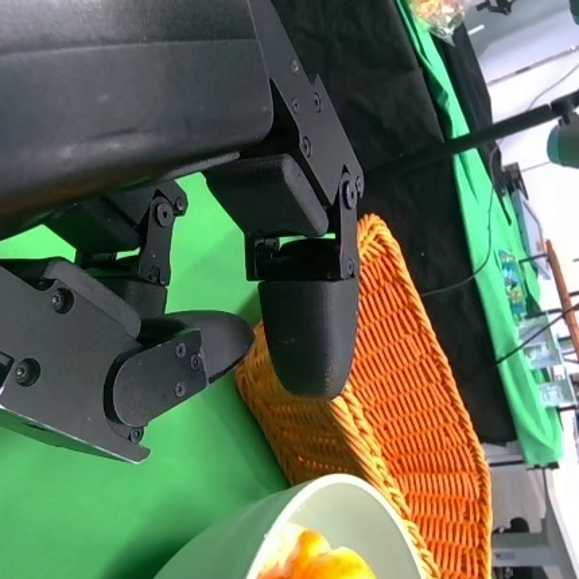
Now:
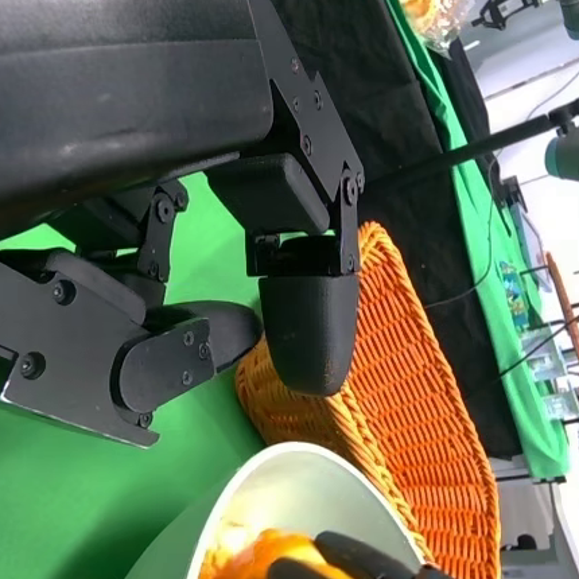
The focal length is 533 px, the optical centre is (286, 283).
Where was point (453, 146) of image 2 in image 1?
[454, 134]
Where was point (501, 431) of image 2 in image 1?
[496, 417]
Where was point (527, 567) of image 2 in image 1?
[518, 550]
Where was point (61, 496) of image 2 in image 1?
[66, 485]
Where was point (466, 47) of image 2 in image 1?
[470, 32]
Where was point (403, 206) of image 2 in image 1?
[403, 194]
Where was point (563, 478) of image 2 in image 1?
[556, 464]
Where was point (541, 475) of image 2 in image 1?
[535, 461]
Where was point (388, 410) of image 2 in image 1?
[384, 399]
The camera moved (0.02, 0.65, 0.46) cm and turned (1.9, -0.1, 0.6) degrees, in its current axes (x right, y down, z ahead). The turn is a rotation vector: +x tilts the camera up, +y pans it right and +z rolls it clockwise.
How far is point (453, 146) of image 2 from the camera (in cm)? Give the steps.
In image 1: (454, 134)
Lens distortion: small
Corrected for the turn = (454, 134) rotated by (-1.9, 0.1, -0.6) degrees = (452, 151)
Disparity in y = 151 - 146 = 5 px, too small to triangulate
Estimated depth ~ 87.1 cm
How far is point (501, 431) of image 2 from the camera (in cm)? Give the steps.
In image 1: (496, 417)
Lens distortion: small
Corrected for the turn = (496, 417) rotated by (-1.9, 0.1, -0.6) degrees = (500, 434)
Disparity in y = 434 - 431 = 3 px, too small to triangulate
Estimated depth ~ 101.8 cm
